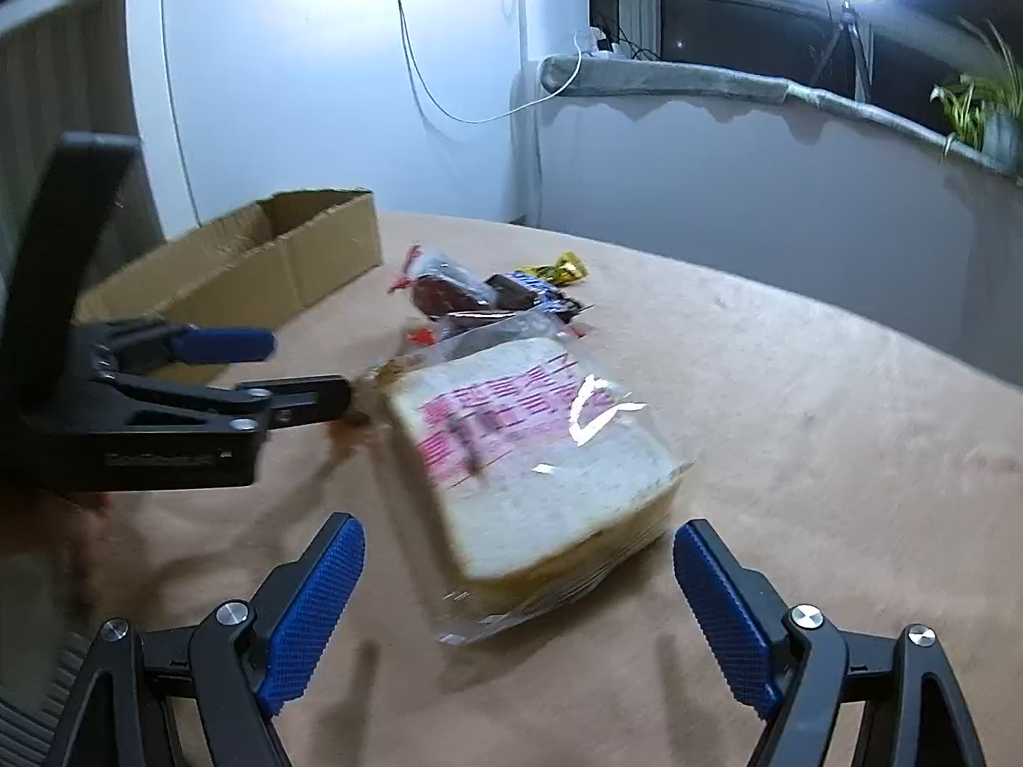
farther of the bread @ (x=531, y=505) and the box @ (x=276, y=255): the box
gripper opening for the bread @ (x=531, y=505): 0.08 meters
